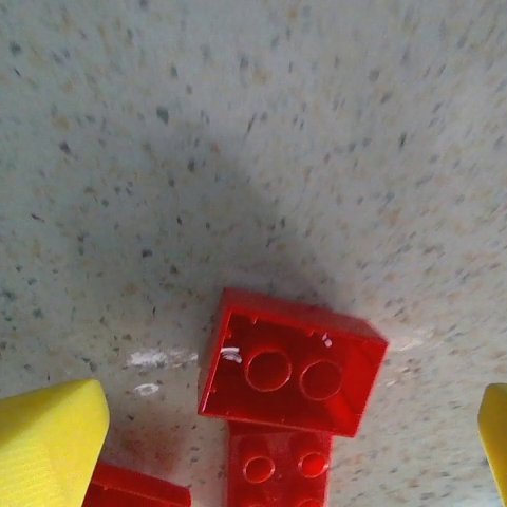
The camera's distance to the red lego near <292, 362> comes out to 4.6in.
